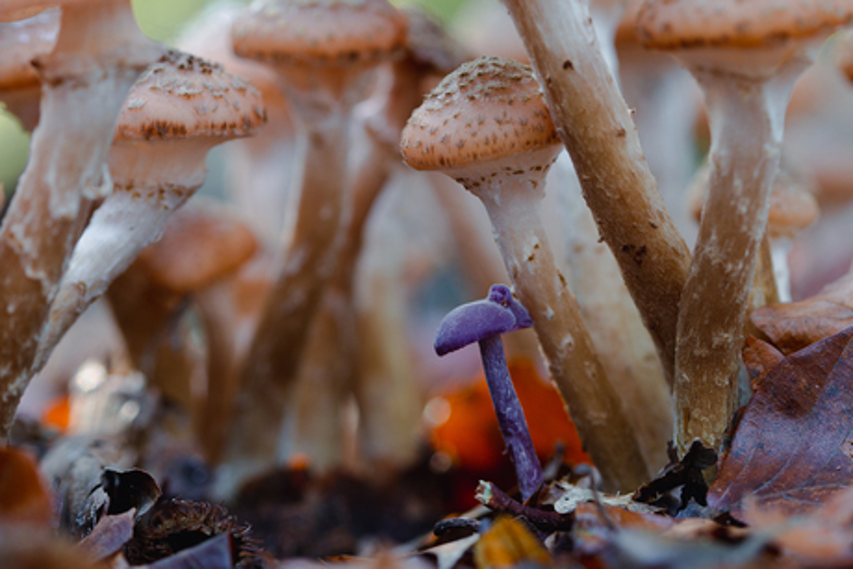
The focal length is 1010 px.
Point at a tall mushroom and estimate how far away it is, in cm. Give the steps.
Location: (512, 188)
Opposite edges: (457, 69), (623, 488)
Span in the image = √((623 - 457)² + (488 - 69)²) = 451 px
True span ≈ 9.3 cm
Distance = focal length × true span / span in the image = 1010 × 9.3 / 451 = 20.8 cm
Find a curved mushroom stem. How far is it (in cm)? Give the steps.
Location: (727, 243)
Opposite edges: (683, 451), (753, 76)
Span in the image = √((753 - 683)² + (451 - 76)²) = 381 px
True span ≈ 7.4 cm
Distance = focal length × true span / span in the image = 1010 × 7.4 / 381 = 19.6 cm
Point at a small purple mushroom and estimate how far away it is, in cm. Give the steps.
Location: (496, 371)
Opposite edges: (477, 301), (533, 493)
Span in the image = √((533 - 477)² + (493 - 301)²) = 200 px
True span ≈ 4.1 cm
Distance = focal length × true span / span in the image = 1010 × 4.1 / 200 = 20.7 cm
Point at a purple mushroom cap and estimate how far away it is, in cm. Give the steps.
Location: (481, 321)
Opposite edges: (436, 340), (520, 304)
Span in the image = √((520 - 436)² + (340 - 304)²) = 91 px
True span ≈ 1.8 cm
Distance = focal length × true span / span in the image = 1010 × 1.8 / 91 = 20.0 cm
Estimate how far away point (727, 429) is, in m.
0.20
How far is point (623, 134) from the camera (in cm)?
20.1
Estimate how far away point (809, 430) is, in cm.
19.6
